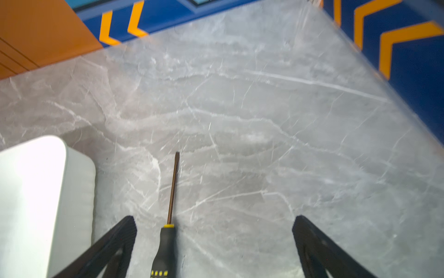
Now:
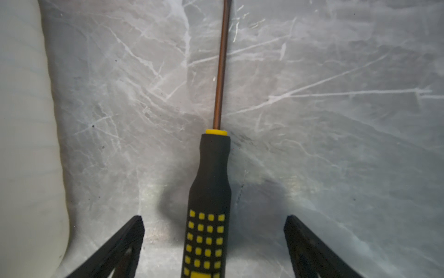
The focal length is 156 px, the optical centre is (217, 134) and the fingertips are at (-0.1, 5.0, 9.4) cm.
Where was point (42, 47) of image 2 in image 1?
[93, 190]
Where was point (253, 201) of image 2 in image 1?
[190, 266]
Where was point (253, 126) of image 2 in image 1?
[189, 219]
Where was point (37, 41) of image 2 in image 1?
[92, 189]
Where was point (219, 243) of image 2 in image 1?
out of view
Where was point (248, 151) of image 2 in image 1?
[186, 234]
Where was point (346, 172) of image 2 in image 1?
[235, 240]
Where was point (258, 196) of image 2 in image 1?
[193, 262]
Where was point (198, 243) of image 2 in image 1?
out of view
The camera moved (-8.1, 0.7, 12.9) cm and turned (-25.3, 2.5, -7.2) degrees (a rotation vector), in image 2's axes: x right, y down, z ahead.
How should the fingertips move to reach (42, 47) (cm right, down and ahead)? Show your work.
Same point in image 1: (93, 190)
Lens distortion: small, but non-square pixels can throw off triangulation
Depth ≈ 11.2 cm
Right of the camera ≈ -12.6 cm
Down from the camera ≈ -5.9 cm
Offset = (right, down, depth) − fingertips = (-12.6, -5.9, 11.2) − (-0.1, 5.0, 9.4) = (-12.5, -10.9, 1.8) cm
Would the fingertips close on that exact spot? no
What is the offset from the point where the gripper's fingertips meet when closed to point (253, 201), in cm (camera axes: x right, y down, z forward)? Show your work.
Same point in image 1: (190, 266)
Lens distortion: small
Corrected for the turn = (190, 266) rotated by (25.3, -2.5, 7.2) degrees = (180, 173)
Shift in x = 180 − 253 = -73 px
Pixels from centre = 180 − 217 = -37 px
Depth = (focal length × move right − pixels from centre × move ahead) ÷ shift = (156 × (-8.1) − (-37) × 12.9) ÷ (-73) = (-1263.6 − (-477.3)) ÷ (-73) = -786.3 ÷ (-73) = 10.8 cm
Right of the camera ≈ 2.5 cm
Down from the camera ≈ 4.3 cm
Offset = (right, down, depth) − fingertips = (2.5, 4.3, 10.8) − (-0.1, 5.0, 9.4) = (2.6, -0.7, 1.4) cm
Would the fingertips close on that exact spot? maybe
